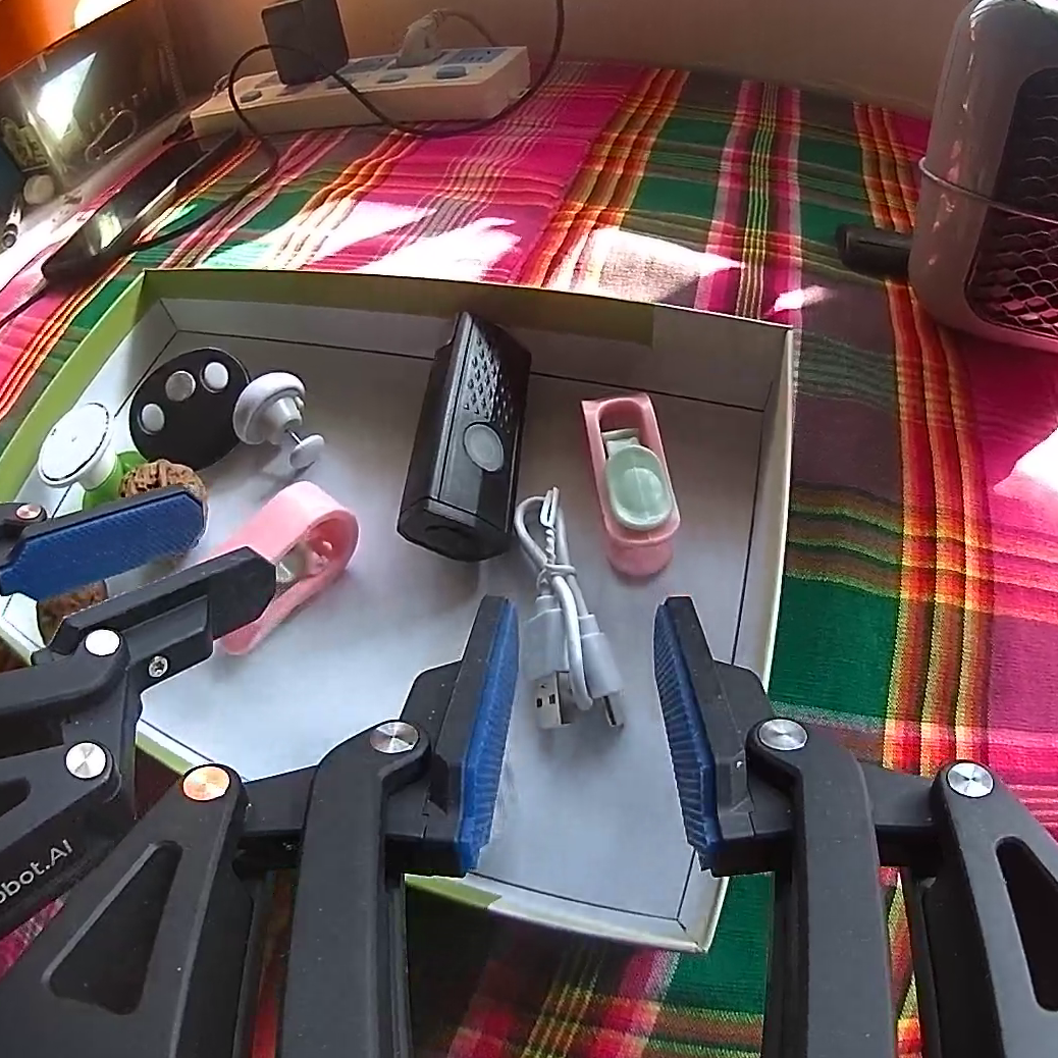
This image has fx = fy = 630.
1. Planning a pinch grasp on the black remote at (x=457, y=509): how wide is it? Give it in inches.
It's about 1.1 in across.
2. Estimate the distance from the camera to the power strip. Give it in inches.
12.2 in or so.
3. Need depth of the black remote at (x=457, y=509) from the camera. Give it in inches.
Around 5.6 in.
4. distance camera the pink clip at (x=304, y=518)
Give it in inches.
Estimated at 5.8 in.
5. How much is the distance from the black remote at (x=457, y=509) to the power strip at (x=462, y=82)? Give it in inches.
Best guess: 11.3 in.
